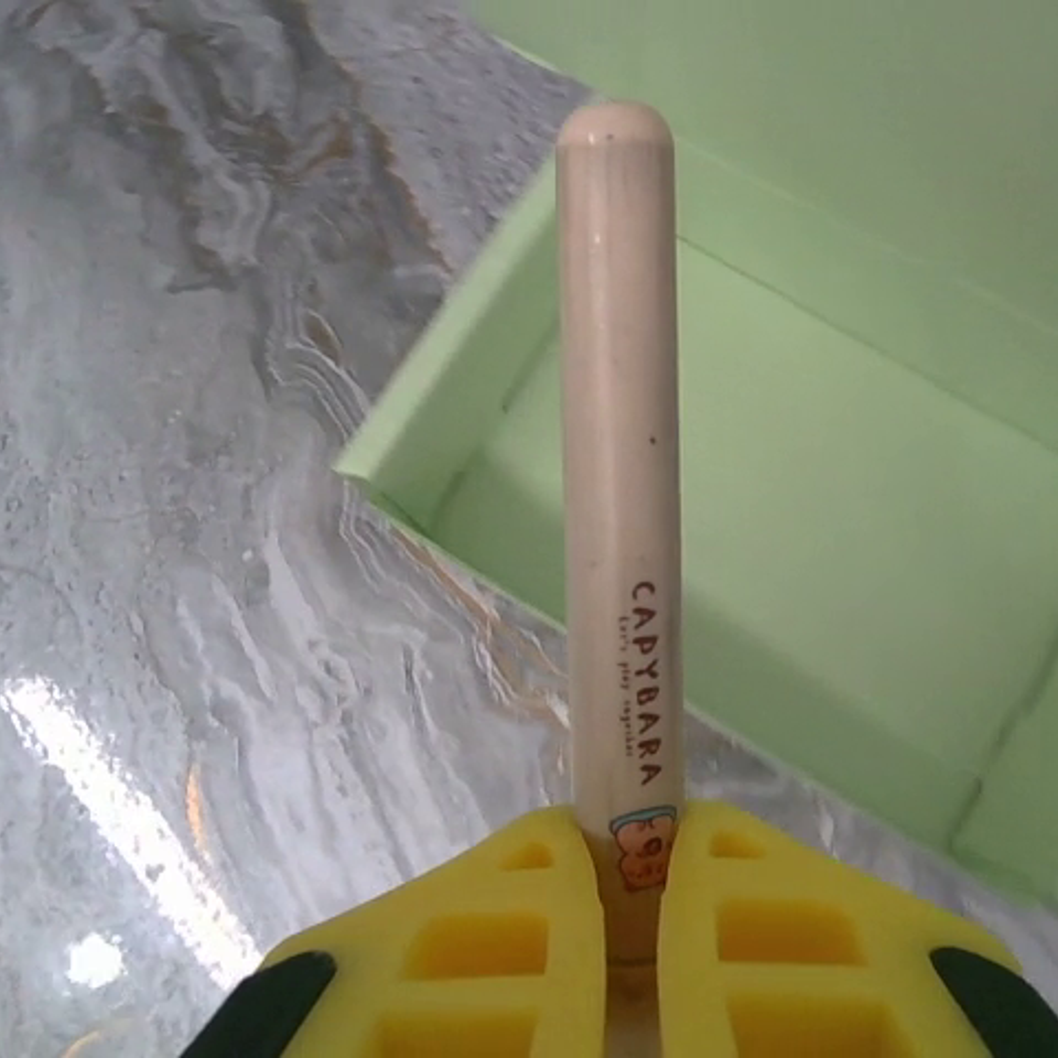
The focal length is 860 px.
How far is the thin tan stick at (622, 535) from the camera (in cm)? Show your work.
Actual span ≈ 7.9 cm
Edges: (613, 102), (632, 992)
Apparent span = √((632 − 613)² + (992 − 102)²) = 890 px
Distance from the camera = focal length × actual span / apparent span = 860 × 7.9 / 890 = 7.6 cm
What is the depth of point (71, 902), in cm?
19.3
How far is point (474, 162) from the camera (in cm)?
22.6
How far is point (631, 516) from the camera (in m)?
0.08
